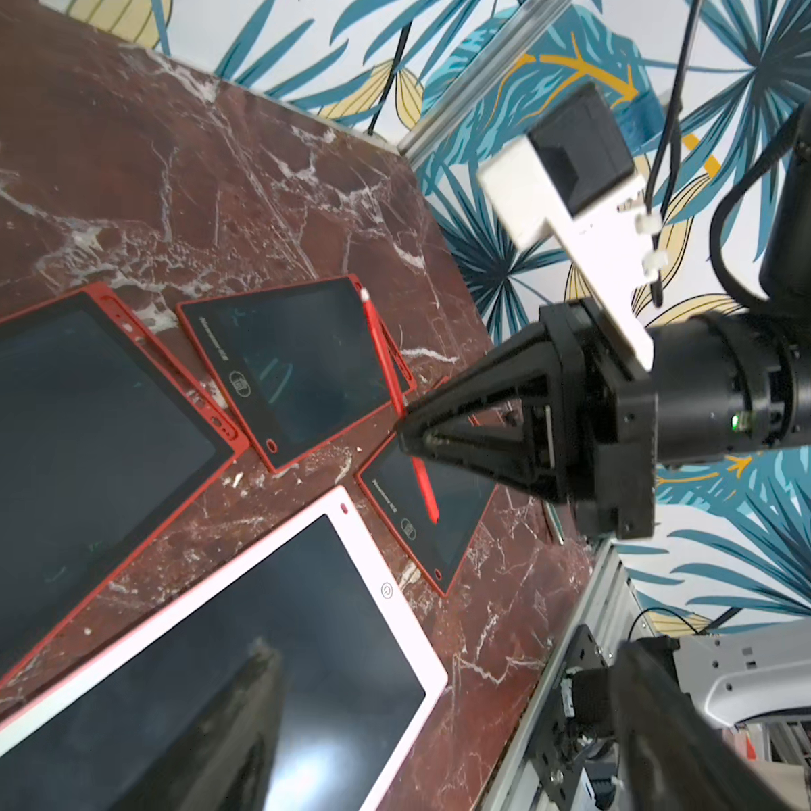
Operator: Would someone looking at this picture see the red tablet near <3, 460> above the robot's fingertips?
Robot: Yes.
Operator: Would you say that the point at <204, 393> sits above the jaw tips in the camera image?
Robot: Yes.
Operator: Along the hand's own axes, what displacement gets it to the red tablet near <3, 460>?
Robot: 233 mm left, 44 mm down and 138 mm forward.
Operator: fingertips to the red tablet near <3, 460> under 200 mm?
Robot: No.
